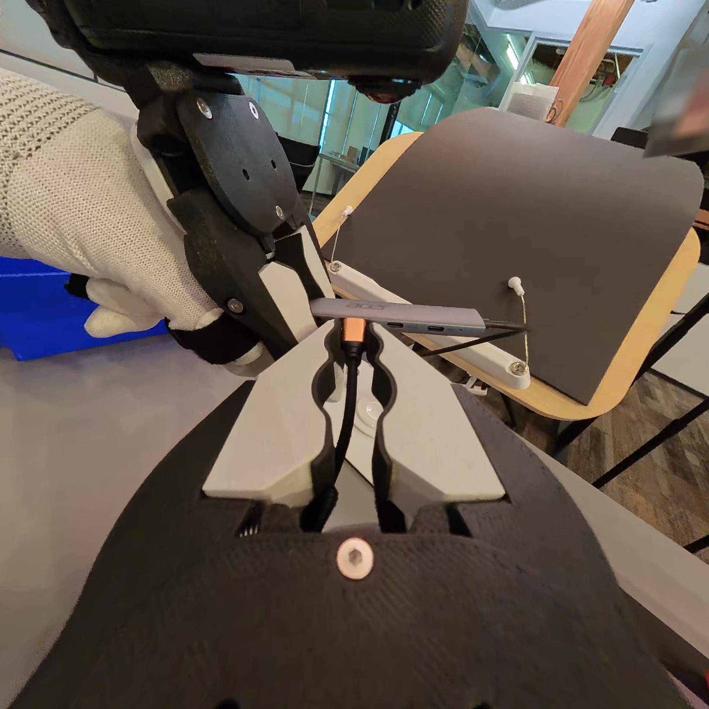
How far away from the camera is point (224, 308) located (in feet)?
0.362

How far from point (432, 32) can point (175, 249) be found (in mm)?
103

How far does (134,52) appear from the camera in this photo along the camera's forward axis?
0.088m

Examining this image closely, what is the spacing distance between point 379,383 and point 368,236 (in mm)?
259

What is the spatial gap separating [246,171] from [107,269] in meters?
0.063

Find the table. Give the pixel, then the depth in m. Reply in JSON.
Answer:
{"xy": [96, 421], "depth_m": 0.282}

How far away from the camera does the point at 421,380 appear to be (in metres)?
0.096

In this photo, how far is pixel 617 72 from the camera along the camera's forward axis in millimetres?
2731

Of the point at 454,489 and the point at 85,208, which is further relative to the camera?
the point at 85,208

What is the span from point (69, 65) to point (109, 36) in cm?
535.1

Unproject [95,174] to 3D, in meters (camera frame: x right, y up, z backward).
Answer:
(-0.087, 0.061, -0.100)

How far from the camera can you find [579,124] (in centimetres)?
308.6

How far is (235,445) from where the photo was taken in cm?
7.3

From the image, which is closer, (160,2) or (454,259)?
(160,2)

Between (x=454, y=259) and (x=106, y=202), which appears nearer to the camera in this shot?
(x=106, y=202)

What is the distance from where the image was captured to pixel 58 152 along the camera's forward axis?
9.6 cm

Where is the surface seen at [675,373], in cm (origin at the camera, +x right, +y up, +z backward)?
(352.9, -21.3, -326.9)

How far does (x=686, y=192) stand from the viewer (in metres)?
0.294
